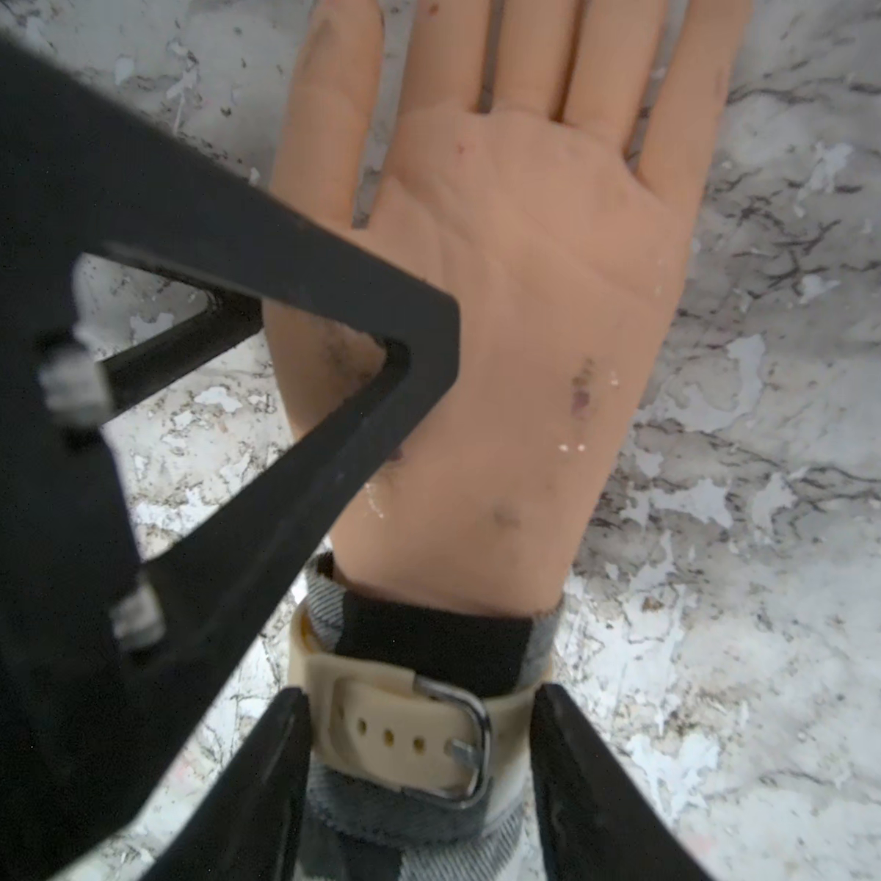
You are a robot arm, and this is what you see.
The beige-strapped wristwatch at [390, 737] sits 0.6 centimetres from the gripper's fingertips.
